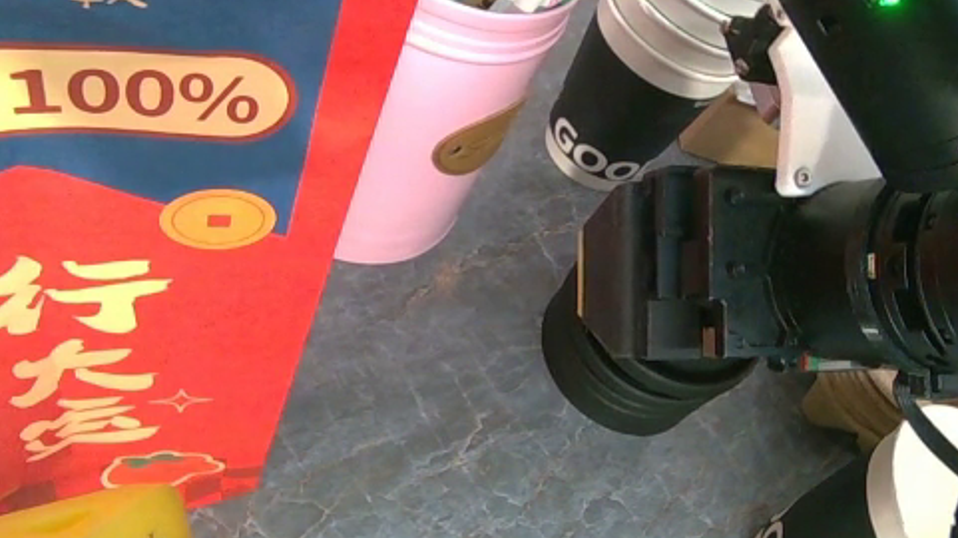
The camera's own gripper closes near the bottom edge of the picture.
1. Figure out whether the pink cup seen at [471, 60] lies left or right of the hand. Answer in a sentence.
I'd say left.
2. By how much should the gripper move forward to bring its tips level with the pink cup seen at [471, 60] in centimetres? Tell me briefly.
The pink cup seen at [471, 60]: 20.4 cm.
3. how far up or down should you move the gripper, in its own frame, to line up on the pink cup seen at [471, 60] in centimetres? Tell me briefly.
A correction of 0.6 cm up.
